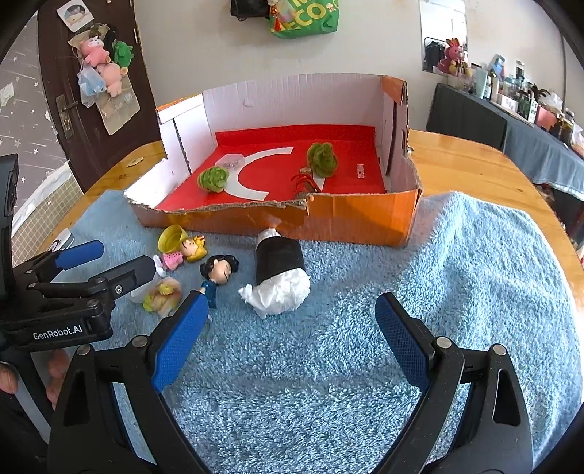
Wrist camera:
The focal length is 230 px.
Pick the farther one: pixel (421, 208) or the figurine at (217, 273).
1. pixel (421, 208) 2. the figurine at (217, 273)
1
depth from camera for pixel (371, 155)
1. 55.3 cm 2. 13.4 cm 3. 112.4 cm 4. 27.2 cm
4
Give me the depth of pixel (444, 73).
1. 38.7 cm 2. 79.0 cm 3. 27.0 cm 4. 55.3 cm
2
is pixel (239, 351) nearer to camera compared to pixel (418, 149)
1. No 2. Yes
2
